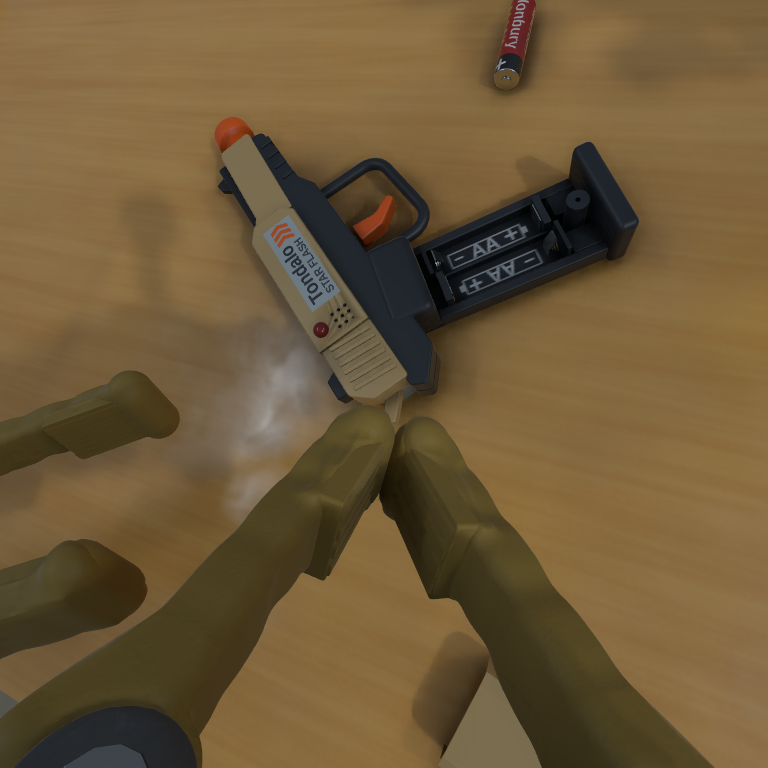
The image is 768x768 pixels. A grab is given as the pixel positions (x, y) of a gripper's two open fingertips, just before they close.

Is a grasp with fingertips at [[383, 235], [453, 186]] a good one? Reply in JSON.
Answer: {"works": true}

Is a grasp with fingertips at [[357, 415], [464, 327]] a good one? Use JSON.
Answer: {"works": false, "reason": "off_balance"}

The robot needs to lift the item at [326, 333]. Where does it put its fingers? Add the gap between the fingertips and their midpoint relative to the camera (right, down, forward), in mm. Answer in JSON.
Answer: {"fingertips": [[386, 223], [445, 196]], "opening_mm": 34, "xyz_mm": [17, -95, 253]}

